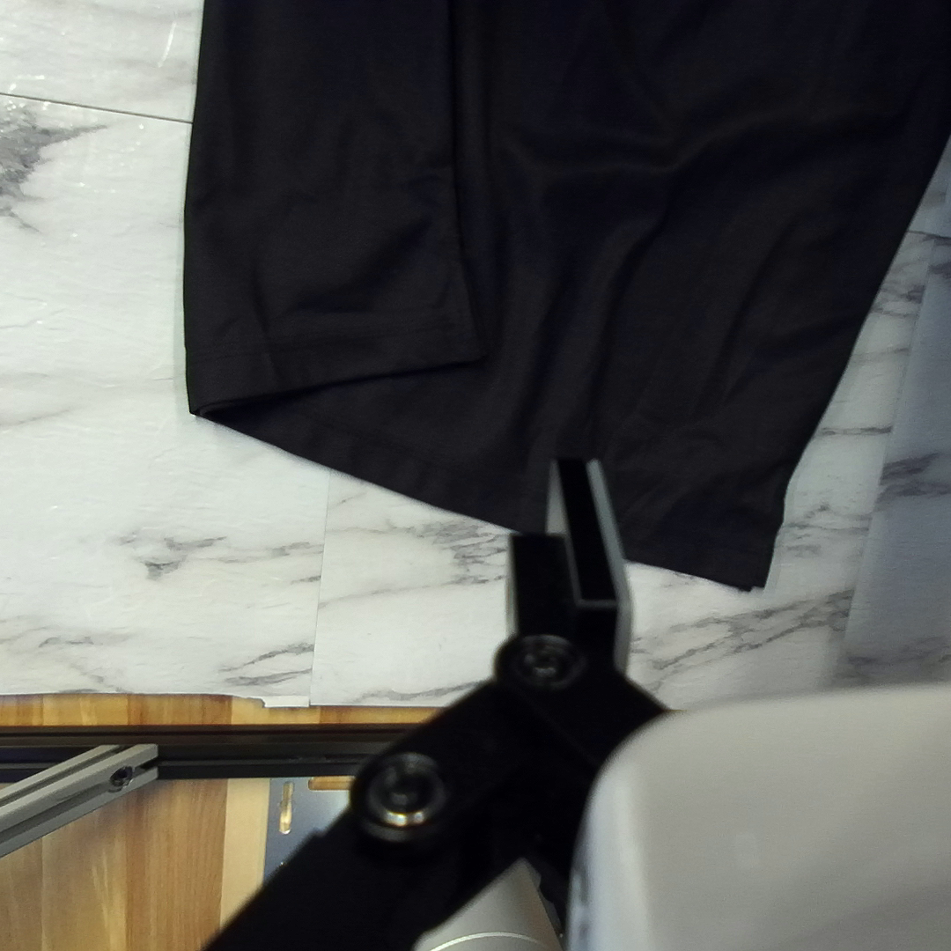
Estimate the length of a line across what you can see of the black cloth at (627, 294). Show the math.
True size ≈ 34.6 cm
Edge pixels: (185, 294), (873, 294)
Size in pixels = 873 − 185 = 688 px
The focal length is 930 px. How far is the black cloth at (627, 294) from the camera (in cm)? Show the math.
Distance = focal length × true size ÷ size in pixels = 930 × 34.6 ÷ 688 = 46.8 cm
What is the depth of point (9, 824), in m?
0.391
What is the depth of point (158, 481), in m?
0.437
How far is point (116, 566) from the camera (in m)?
0.443
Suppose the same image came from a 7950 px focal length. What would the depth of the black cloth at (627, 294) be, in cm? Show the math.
Distance = focal length × true size ÷ size in pixels = 7950 × 34.6 ÷ 688 = 399.8 cm
